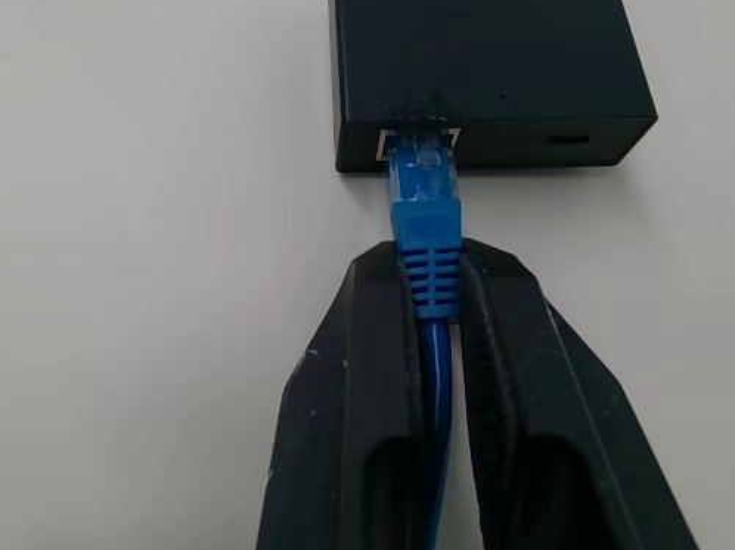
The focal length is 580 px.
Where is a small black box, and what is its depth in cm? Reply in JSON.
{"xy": [489, 37], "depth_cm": 10.3}
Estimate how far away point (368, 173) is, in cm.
11.4
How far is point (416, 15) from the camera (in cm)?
10.4
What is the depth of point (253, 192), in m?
0.111
